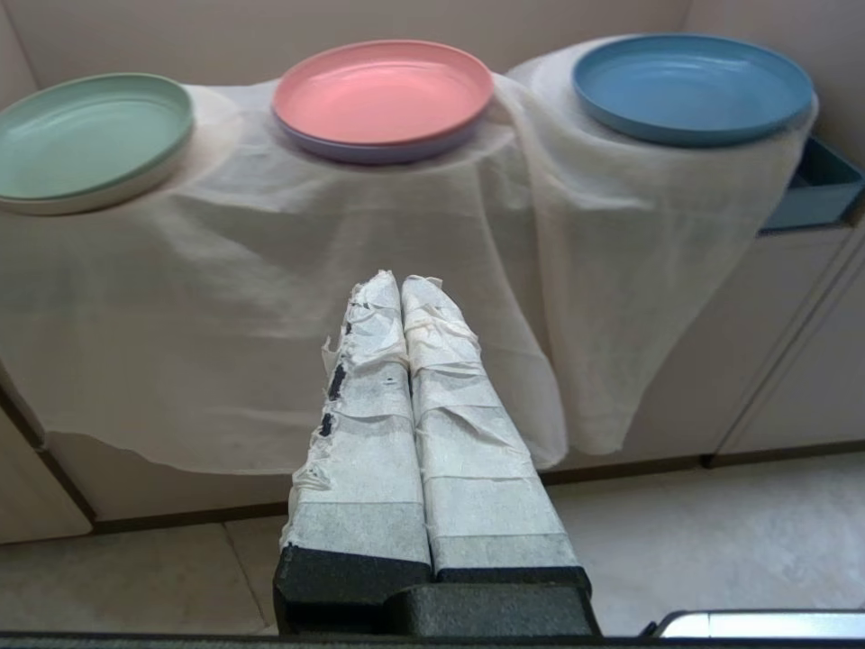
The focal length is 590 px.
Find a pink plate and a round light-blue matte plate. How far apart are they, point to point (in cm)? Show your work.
Pink plate: at (375, 93), depth ~ 55.8 cm
Round light-blue matte plate: at (679, 88), depth ~ 55.4 cm
Offset in the image plane ~ 29.1 cm
Depth offset = 55.8 - 55.4 = 0.4 cm
Straight-line distance = sqrt(offset in the image plane**2 + depth offset**2) = sqrt(29.1**2 + 0.4**2) = 29.1 cm
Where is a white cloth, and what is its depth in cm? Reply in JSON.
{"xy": [155, 305], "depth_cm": 46.3}
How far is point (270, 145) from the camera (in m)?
0.509
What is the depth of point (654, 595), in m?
0.700
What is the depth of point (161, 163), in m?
0.470
